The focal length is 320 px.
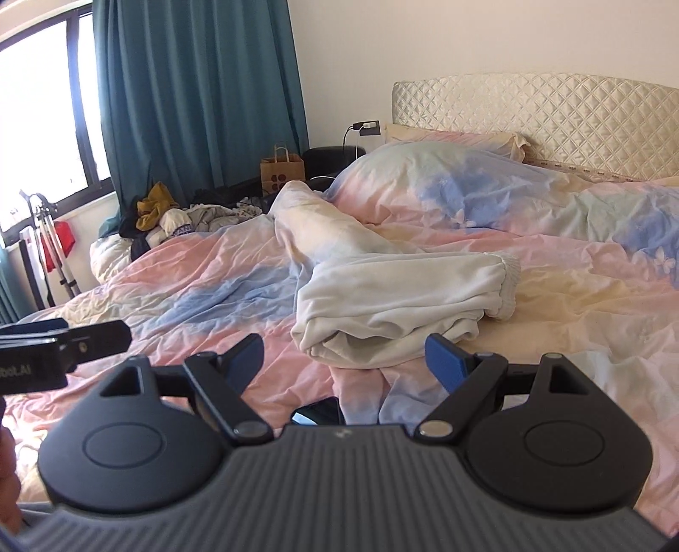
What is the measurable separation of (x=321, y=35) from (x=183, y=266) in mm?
1740

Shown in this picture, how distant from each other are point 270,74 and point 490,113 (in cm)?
152.2

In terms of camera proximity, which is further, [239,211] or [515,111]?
[239,211]

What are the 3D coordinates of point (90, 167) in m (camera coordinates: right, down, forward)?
(-1.606, -0.609, 1.443)

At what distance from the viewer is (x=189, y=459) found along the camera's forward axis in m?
0.044

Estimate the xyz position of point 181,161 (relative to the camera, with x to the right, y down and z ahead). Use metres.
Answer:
(-1.002, -0.623, 1.686)

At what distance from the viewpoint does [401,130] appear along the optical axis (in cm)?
132.5

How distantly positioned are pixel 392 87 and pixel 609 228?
1287 millimetres

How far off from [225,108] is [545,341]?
2.069 metres

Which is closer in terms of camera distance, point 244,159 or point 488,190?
point 488,190

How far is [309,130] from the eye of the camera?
2.177 meters

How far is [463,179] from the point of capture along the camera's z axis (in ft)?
2.564

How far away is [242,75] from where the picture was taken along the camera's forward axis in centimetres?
174.9

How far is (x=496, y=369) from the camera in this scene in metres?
0.080

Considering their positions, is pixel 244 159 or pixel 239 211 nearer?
pixel 239 211

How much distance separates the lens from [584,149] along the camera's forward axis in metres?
0.866

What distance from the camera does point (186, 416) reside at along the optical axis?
0.056 m
